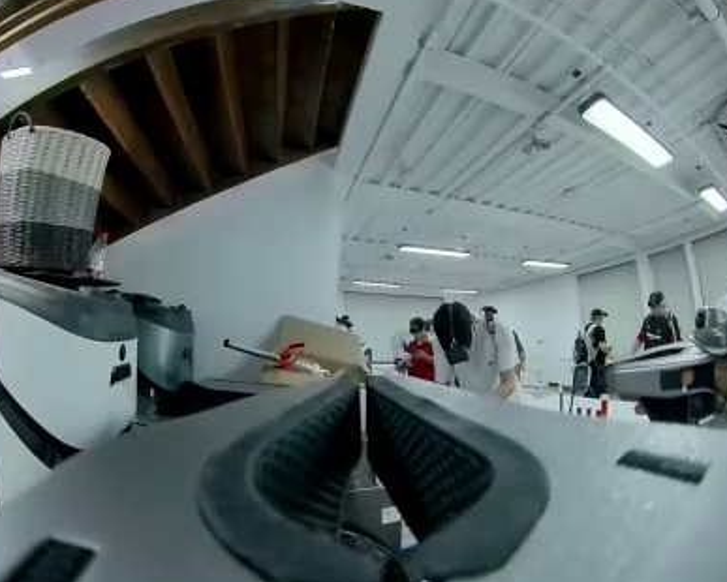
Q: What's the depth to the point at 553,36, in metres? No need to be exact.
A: ~1.1m
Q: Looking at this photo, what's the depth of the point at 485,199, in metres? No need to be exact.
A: ~3.4m
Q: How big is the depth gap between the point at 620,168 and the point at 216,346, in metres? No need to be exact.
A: ~0.6m
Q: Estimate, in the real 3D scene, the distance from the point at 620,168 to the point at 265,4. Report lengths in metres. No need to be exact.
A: ~3.8m
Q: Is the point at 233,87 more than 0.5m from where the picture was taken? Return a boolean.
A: true
